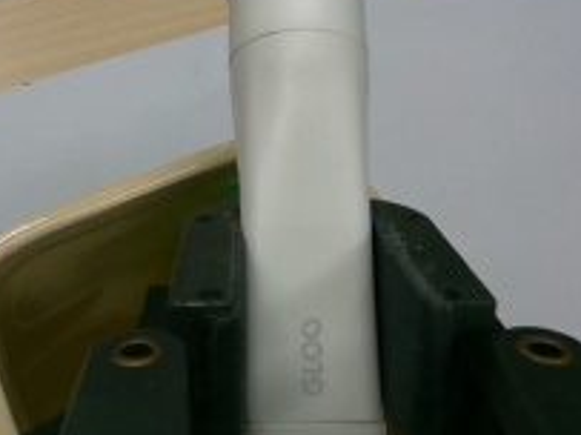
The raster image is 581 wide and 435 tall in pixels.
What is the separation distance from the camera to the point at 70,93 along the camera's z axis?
11.05 inches

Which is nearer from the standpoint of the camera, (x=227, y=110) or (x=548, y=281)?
(x=548, y=281)

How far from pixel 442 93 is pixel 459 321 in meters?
0.261

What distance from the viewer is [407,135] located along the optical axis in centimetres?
29.6

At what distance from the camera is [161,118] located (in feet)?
0.918

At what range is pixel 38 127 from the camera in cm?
26.6

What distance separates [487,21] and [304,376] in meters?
0.319

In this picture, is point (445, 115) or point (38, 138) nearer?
point (38, 138)

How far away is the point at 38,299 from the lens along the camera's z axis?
0.122 metres

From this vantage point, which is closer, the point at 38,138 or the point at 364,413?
the point at 364,413

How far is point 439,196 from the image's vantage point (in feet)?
0.913

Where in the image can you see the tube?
(304, 221)

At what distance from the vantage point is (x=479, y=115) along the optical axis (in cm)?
31.1

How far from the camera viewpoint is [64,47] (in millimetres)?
325

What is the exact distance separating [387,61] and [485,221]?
0.103 meters

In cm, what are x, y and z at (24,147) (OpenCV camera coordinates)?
(-11.4, -3.0, 25.9)

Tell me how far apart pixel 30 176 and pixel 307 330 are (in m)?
0.202

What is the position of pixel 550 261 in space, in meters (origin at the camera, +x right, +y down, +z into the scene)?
(0.108, 0.018, 0.266)
